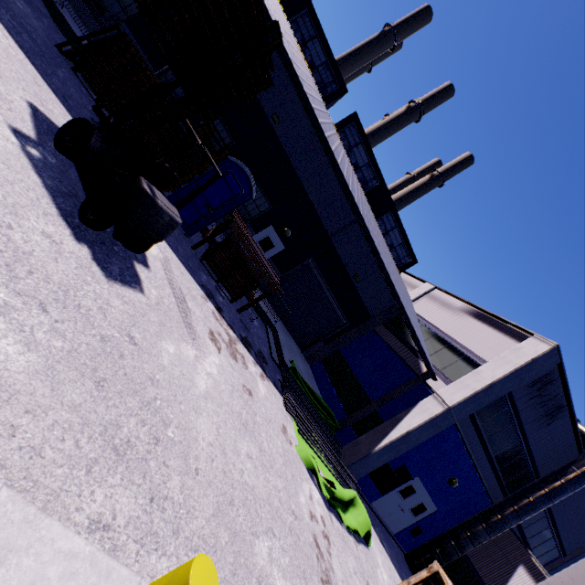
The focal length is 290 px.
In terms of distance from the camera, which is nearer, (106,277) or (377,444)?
(106,277)

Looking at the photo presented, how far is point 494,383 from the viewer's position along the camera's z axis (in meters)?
11.9

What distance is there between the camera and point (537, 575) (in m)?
12.6

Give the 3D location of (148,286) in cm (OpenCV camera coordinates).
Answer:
(-270, -11, 548)

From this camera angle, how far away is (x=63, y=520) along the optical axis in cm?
218

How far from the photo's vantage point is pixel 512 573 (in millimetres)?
13008

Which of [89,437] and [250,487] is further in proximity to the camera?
[250,487]

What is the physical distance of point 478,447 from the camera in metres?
13.3

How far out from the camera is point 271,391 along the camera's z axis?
912 cm

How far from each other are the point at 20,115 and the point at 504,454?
796 inches

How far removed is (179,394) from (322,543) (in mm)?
4824

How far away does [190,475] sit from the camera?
3.70m

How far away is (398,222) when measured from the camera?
2014cm

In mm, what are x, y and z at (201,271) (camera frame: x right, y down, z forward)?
(-2917, -689, 9383)

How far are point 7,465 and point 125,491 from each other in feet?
3.48

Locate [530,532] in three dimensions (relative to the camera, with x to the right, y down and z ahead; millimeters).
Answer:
(13432, 13535, 16500)

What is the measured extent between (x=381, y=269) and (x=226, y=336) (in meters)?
6.35

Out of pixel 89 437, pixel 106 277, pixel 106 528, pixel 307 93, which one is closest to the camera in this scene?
pixel 106 528

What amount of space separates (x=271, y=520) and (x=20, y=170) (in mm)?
6471

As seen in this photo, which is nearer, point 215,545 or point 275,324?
point 215,545

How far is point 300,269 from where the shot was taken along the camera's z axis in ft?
56.4

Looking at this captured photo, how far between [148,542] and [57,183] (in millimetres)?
5033

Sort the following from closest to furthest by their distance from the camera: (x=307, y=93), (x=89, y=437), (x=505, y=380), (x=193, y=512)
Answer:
(x=89, y=437) → (x=193, y=512) → (x=307, y=93) → (x=505, y=380)
